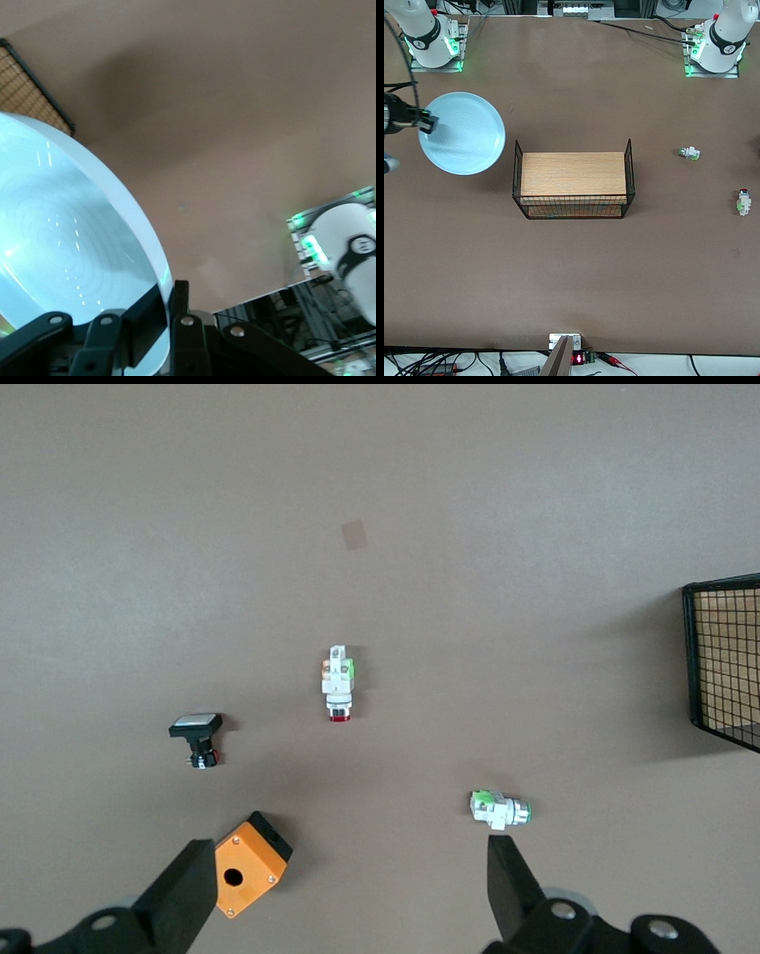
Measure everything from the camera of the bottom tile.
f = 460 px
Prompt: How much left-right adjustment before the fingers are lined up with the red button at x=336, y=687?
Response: 1.6 inches left

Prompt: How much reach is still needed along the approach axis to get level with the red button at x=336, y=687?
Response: ~12.9 inches

